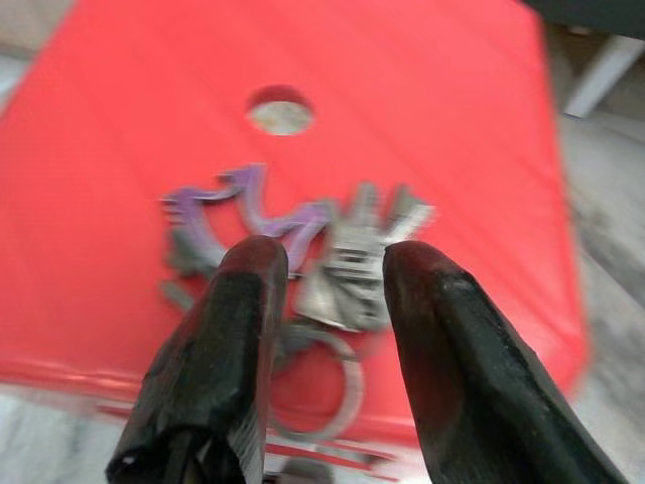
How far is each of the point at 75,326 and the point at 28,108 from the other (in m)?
0.106

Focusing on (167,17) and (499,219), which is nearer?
(499,219)

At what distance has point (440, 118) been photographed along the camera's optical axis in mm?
174

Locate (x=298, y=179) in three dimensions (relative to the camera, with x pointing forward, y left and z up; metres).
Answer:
(0.157, 0.009, 0.023)

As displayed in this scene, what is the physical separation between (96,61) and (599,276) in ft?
2.311

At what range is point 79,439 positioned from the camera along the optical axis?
1.674 ft

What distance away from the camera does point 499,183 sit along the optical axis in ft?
0.524

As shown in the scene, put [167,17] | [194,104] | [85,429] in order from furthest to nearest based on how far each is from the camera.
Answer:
1. [85,429]
2. [167,17]
3. [194,104]

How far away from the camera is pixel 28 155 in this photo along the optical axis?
16.3cm

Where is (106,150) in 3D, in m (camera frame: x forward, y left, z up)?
(0.164, 0.087, 0.035)

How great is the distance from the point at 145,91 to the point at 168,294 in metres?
0.098

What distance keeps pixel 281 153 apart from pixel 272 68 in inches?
1.93

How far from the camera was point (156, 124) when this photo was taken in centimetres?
17.0

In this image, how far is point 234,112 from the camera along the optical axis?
17.3 cm

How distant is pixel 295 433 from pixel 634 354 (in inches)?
25.26

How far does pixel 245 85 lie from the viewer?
0.180m

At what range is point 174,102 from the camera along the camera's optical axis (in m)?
0.176

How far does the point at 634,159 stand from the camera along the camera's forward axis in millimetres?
766

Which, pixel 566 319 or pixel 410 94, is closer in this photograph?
pixel 566 319

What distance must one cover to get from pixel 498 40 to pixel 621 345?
1.853ft

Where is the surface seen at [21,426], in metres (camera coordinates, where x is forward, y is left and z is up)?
(0.517, 0.380, -0.238)

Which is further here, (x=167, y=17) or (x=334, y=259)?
(x=167, y=17)

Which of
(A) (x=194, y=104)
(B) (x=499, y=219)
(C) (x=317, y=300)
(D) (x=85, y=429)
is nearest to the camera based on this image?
(C) (x=317, y=300)
